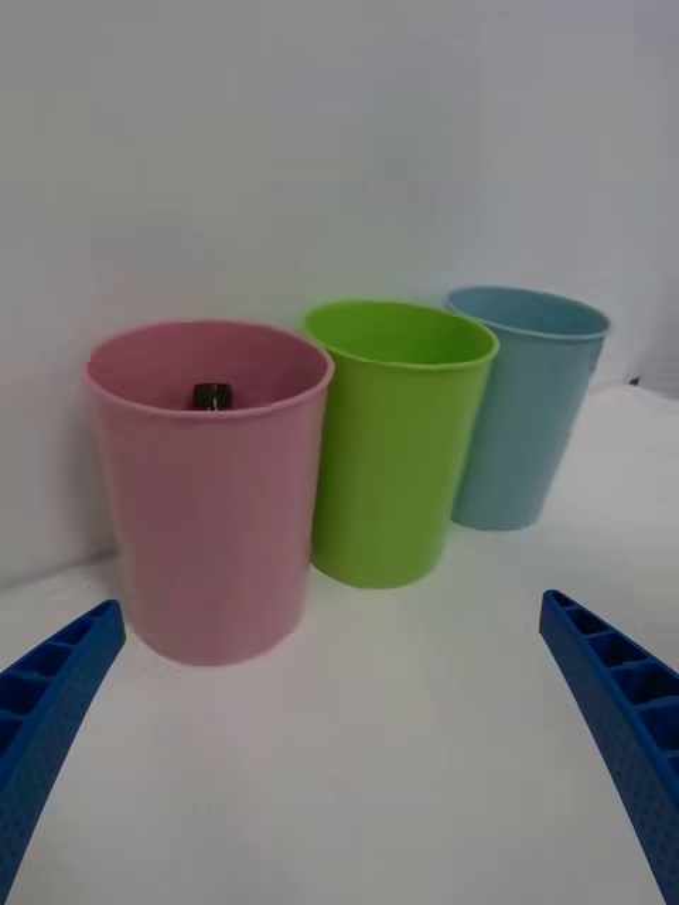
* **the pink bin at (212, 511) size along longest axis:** 26.7cm
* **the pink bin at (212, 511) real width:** 14.2cm
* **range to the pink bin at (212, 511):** 34.9cm
